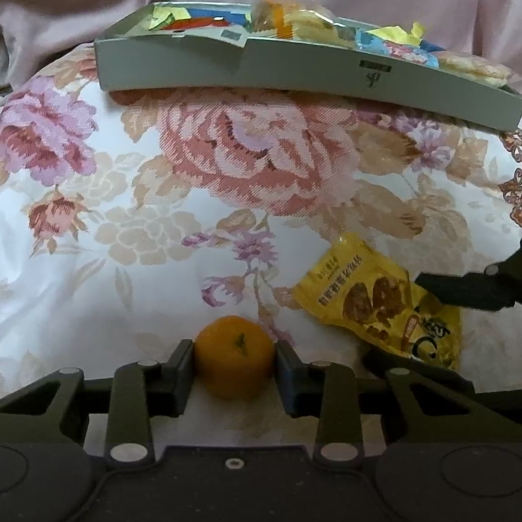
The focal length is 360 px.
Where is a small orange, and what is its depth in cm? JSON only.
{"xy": [234, 360], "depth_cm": 13.2}
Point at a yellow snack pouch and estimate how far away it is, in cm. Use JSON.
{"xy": [375, 302], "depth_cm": 17.7}
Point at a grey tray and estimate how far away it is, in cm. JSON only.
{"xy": [303, 72], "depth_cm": 20.4}
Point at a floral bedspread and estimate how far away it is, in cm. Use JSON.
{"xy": [87, 240], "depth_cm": 20.8}
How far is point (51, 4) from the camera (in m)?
0.27
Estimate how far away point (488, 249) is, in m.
0.23
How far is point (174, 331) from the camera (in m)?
0.17
